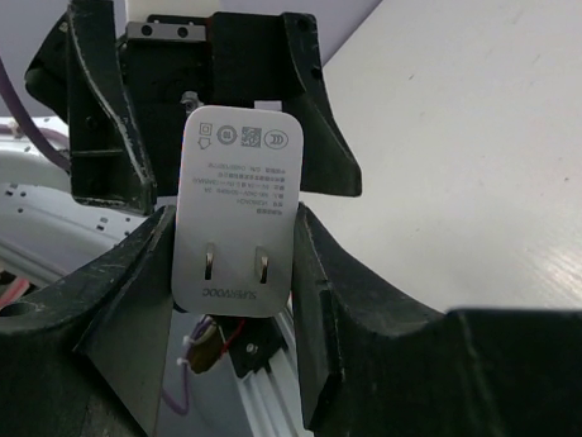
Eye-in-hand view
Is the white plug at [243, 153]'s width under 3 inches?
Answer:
yes
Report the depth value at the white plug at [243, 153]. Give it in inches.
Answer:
approximately 5.1 inches
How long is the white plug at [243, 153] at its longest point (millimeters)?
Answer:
approximately 53 millimeters
